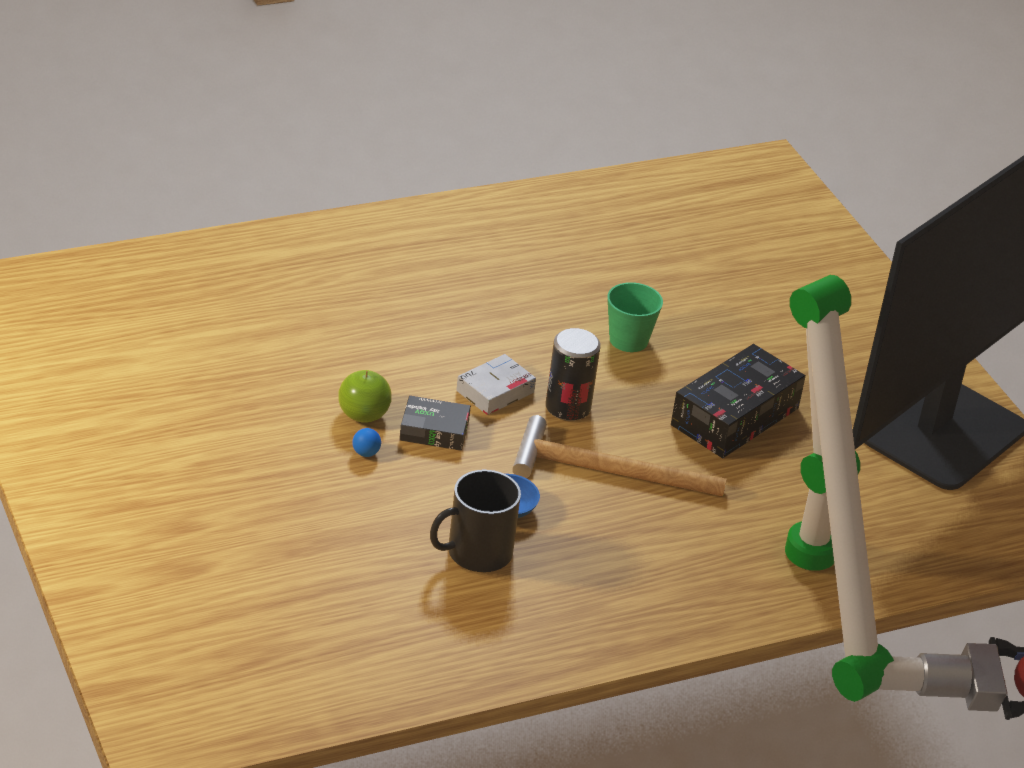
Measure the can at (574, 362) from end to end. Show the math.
Real size ≈ 13.3 cm
Opposite edges: (566, 420), (579, 329)
Apparent size = √((579 − 566)² + (420 − 329)²) = 92 px
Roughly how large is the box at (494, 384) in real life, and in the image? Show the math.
Real size ≈ 9.7 cm
Opposite edges: (466, 398), (525, 370)
Apparent size = √((525 − 466)² + (398 − 370)²) = 65 px
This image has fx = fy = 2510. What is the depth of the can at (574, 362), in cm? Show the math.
Depth = focal length × real size / apparent size = 2510 × 13.3 / 92 = 362.9 cm
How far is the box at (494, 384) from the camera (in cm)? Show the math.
Depth = focal length × real size / apparent size = 2510 × 9.7 / 65 = 374.6 cm
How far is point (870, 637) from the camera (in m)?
3.084
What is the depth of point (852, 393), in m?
3.688
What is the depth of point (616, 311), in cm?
366.7
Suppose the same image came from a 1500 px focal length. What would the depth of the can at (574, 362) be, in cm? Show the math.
Depth = focal length × real size / apparent size = 1500 × 13.3 / 92 = 216.8 cm
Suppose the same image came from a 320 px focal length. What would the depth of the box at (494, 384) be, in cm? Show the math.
Depth = focal length × real size / apparent size = 320 × 9.7 / 65 = 47.8 cm
